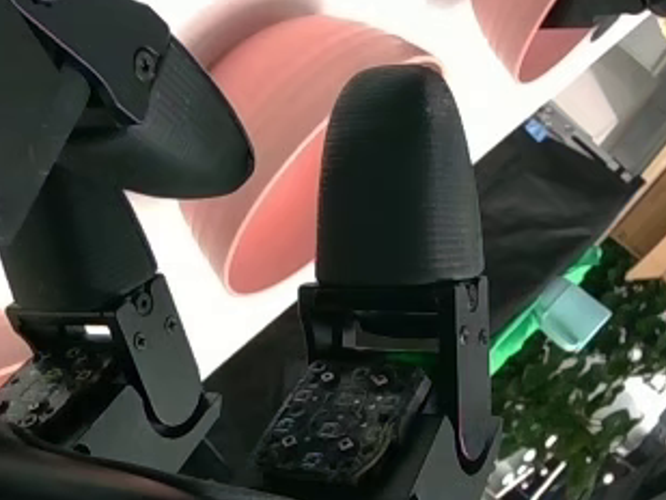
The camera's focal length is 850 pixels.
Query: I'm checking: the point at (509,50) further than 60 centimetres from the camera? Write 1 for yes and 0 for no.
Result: 0
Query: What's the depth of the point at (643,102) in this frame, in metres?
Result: Approximately 2.078 metres.
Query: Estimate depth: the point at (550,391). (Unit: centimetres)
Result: Its depth is about 342.9 centimetres.
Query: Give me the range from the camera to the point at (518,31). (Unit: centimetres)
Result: Approximately 40.8 centimetres.
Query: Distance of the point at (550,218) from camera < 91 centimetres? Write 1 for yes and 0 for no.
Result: 0
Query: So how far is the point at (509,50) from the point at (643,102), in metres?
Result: 1.810 metres
